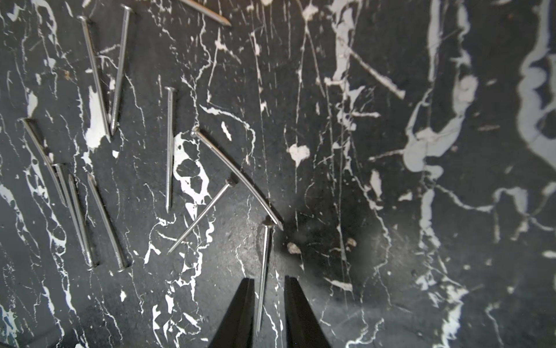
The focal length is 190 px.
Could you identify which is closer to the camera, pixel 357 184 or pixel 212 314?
pixel 357 184

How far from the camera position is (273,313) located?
0.12 metres

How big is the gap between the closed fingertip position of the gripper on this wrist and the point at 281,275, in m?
0.02

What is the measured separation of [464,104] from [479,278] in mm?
73

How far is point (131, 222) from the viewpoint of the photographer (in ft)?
0.48

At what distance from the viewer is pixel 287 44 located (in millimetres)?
98

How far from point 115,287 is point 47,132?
0.436 ft

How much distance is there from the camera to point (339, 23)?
0.09 m

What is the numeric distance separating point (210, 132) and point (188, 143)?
17mm

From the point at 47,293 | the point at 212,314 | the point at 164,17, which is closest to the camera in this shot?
the point at 164,17

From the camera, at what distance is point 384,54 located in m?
0.09

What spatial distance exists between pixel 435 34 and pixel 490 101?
34mm

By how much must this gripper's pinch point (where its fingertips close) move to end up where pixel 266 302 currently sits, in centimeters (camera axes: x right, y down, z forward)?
(-0.2, 2.4, 2.8)

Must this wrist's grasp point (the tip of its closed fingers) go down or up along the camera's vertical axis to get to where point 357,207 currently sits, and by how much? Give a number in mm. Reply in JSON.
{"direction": "up", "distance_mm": 35}

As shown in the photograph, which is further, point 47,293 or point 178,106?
point 47,293

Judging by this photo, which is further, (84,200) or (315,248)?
(84,200)

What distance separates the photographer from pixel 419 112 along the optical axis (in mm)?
86

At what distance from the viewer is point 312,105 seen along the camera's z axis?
0.10 metres

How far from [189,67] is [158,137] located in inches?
1.83

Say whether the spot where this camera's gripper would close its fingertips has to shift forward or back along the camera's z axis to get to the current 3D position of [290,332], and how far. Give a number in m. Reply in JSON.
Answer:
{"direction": "back", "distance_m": 0.018}

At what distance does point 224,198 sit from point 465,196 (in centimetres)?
12.0

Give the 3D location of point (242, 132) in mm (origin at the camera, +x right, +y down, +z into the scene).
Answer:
(-15, -23, 112)

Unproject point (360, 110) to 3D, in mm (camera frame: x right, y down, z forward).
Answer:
(44, -29, 93)

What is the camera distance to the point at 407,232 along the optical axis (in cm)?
9.5

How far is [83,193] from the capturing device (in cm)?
15.9

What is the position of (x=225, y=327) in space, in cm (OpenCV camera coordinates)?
(-1.4, 4.6, 6.3)

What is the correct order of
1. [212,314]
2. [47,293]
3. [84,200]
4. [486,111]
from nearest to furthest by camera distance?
[486,111] → [212,314] → [84,200] → [47,293]
